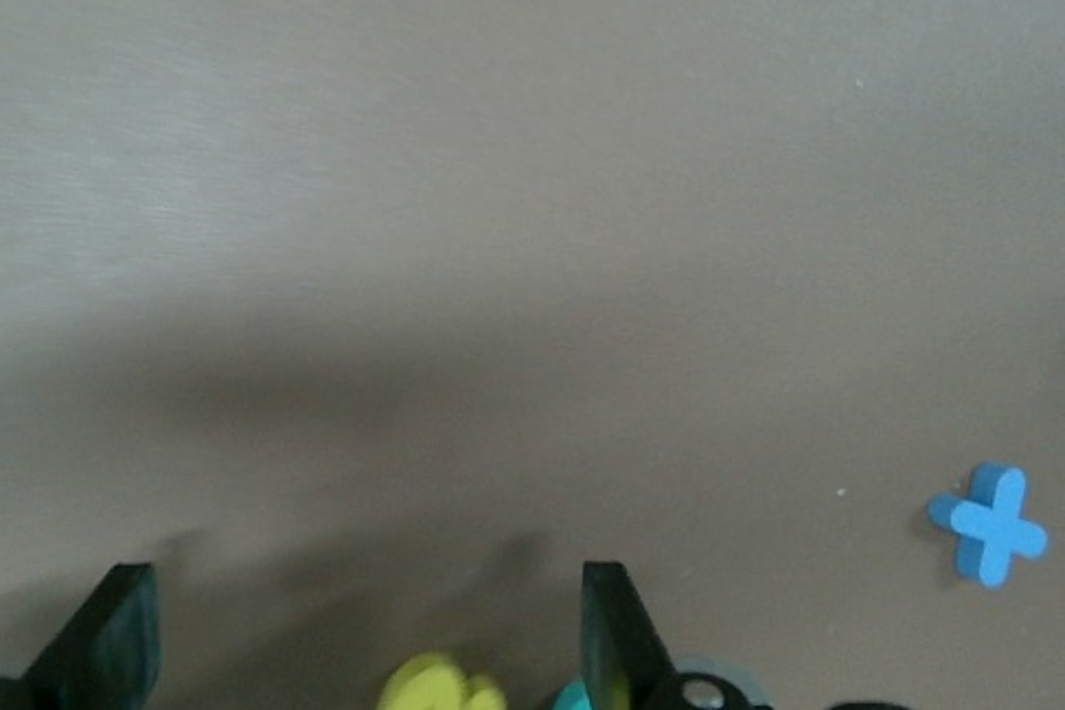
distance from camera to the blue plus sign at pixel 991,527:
21.5 centimetres
